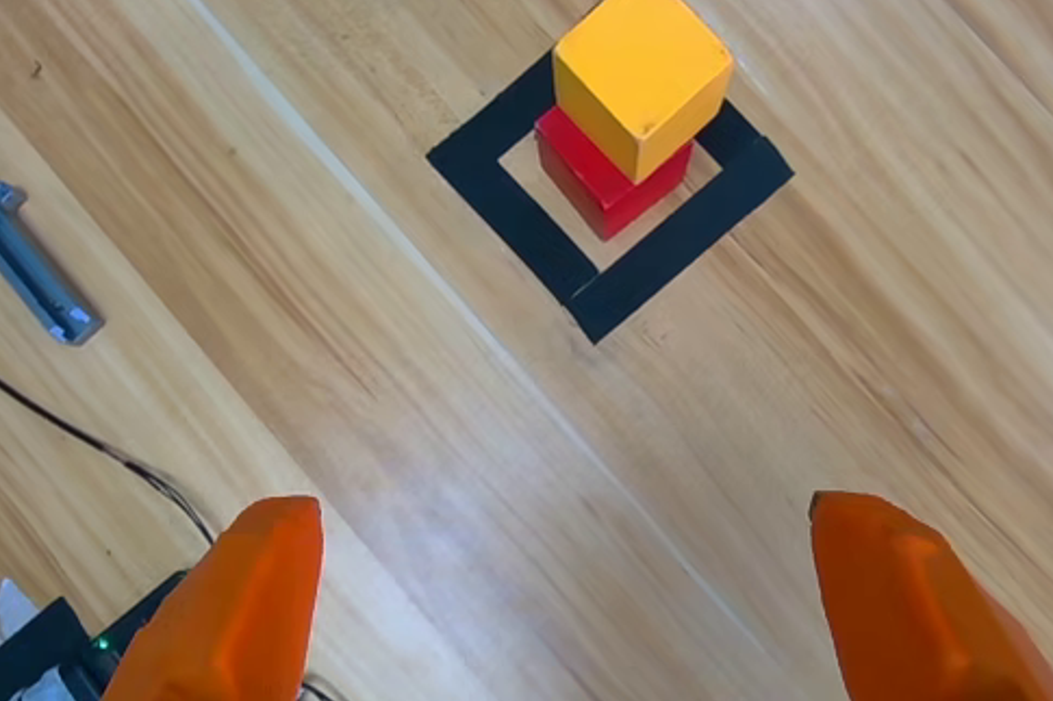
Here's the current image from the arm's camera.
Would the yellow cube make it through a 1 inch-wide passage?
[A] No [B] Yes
[A]
